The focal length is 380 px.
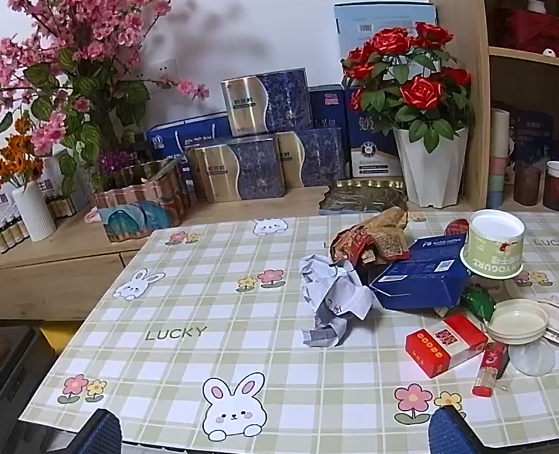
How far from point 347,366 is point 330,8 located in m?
0.968

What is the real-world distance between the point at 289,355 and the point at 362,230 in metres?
0.228

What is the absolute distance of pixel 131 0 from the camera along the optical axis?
765 mm

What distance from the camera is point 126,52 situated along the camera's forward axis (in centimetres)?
96.3

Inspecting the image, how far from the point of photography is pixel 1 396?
2.402 ft

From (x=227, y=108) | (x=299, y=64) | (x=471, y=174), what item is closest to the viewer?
(x=471, y=174)

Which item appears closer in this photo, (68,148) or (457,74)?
(457,74)

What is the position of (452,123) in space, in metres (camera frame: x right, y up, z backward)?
(0.363, 0.234, -0.737)

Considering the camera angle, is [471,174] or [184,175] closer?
[471,174]

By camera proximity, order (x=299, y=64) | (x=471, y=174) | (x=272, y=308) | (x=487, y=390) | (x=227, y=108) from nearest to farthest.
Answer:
1. (x=487, y=390)
2. (x=272, y=308)
3. (x=471, y=174)
4. (x=227, y=108)
5. (x=299, y=64)

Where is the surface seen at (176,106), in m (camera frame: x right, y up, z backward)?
(-0.319, 0.393, -1.151)

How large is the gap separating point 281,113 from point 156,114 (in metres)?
0.460

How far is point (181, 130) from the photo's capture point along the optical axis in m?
1.086

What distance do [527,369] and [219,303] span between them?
0.440 meters

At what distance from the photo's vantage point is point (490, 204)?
31.80 inches

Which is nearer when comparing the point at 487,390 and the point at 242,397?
the point at 487,390

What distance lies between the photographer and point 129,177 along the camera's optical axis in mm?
1056

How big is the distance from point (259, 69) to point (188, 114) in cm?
26.7

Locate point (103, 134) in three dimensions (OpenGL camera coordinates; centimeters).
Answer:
(-52.7, 30.1, -105.8)

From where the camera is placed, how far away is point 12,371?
2.642 ft

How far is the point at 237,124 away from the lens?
97.8 cm

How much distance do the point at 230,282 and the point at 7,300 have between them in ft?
3.347

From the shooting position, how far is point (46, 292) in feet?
3.408
